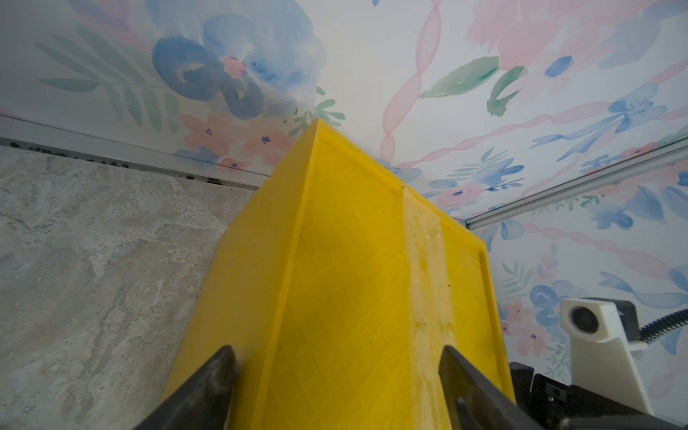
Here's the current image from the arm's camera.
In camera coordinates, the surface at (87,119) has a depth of 24.9 centimeters.
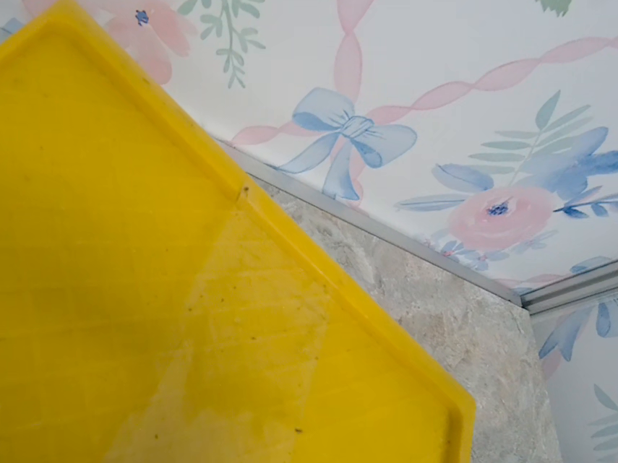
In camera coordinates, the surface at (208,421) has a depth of 12.2 centimeters.
